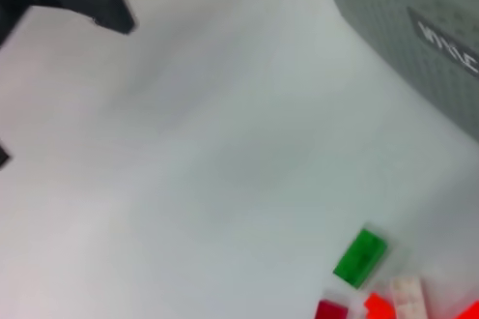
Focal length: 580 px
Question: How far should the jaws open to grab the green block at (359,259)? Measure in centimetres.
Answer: 1.8 centimetres.

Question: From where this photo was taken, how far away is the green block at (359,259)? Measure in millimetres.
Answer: 334 millimetres.

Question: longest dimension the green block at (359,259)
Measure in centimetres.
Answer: 3.0 centimetres.

